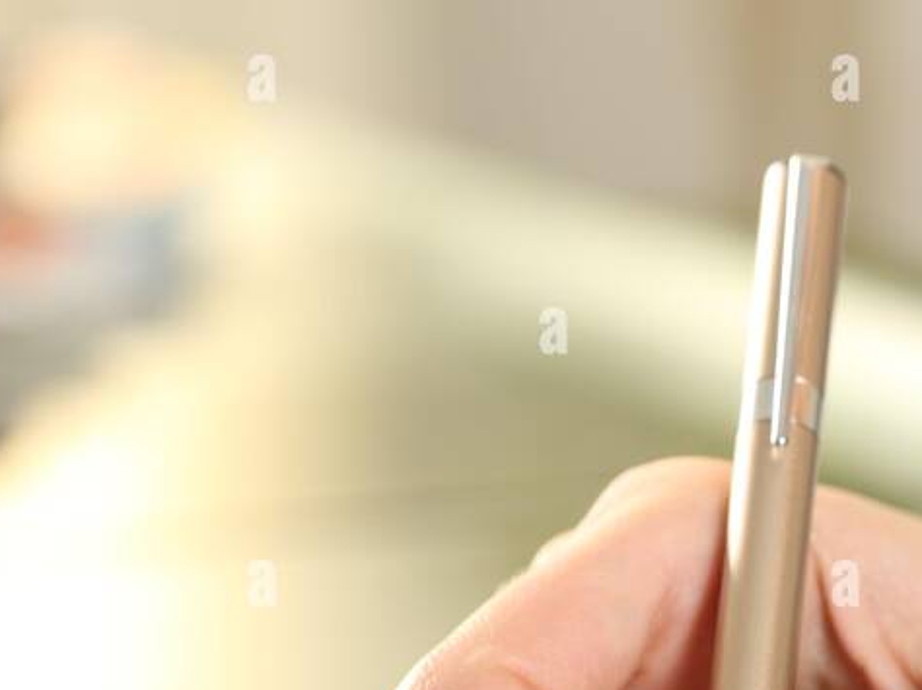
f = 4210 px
Please estimate the real-world length of the pen clip at (794, 296), taking its longest visible dimension. In cm, please.
3.9
What's the spatial distance between the gold pen at (757, 624) and the pen clip at (794, 296), in cm?
4.6
